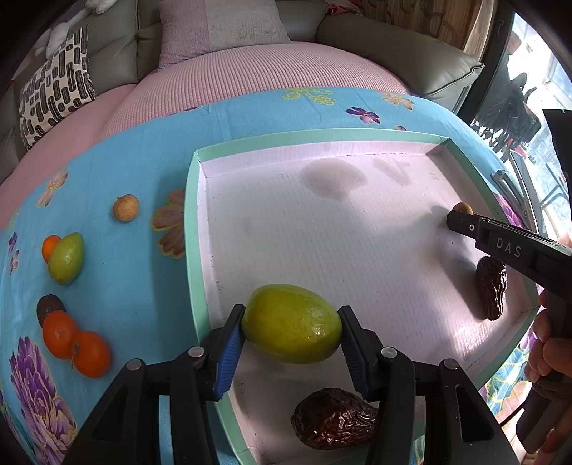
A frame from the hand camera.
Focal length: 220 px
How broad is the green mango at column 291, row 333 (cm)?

about 5 centimetres

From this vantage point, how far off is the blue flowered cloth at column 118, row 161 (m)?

about 0.19 metres

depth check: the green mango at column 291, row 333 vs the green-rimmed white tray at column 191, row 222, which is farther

the green-rimmed white tray

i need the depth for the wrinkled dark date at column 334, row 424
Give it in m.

about 0.08 metres

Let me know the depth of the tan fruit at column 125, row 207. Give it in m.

about 0.14 metres

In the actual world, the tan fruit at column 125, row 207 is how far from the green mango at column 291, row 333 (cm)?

about 17 centimetres

